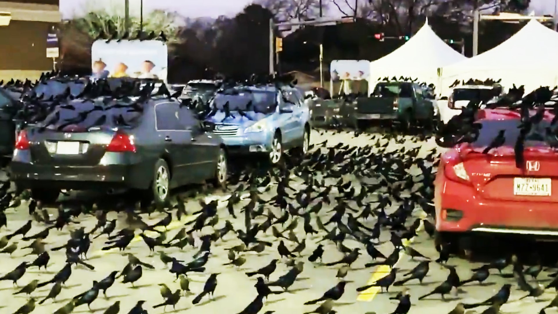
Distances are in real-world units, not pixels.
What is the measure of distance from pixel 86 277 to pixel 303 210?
3.88 metres

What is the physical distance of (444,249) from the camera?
25.2ft

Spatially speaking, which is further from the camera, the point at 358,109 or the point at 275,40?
the point at 275,40

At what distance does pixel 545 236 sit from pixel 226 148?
7.59 m

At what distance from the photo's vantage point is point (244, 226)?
9.59 metres

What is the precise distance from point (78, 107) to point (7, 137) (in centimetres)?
414

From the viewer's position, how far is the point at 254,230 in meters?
8.45

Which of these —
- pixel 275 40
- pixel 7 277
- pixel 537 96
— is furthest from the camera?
pixel 275 40

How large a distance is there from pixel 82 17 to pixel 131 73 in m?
45.7

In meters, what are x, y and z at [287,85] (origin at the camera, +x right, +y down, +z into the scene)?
(0.19, -1.62, 18.66)

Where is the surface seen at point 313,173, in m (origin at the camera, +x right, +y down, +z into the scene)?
(0.60, 0.29, 14.35)

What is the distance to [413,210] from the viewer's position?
10797mm

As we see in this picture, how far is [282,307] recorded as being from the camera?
6.28 metres

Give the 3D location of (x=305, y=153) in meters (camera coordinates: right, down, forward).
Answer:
(0.57, -0.09, 17.98)

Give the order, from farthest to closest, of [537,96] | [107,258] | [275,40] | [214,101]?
[275,40]
[214,101]
[537,96]
[107,258]

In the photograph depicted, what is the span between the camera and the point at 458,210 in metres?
7.32

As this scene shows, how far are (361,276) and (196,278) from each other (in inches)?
57.3

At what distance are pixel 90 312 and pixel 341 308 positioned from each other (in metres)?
1.87

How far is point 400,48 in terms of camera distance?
3253 cm

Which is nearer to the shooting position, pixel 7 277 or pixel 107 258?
pixel 7 277

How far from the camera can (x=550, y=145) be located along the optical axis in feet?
24.1

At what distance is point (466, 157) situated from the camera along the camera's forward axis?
738 centimetres

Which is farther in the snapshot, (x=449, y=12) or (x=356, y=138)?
(x=449, y=12)
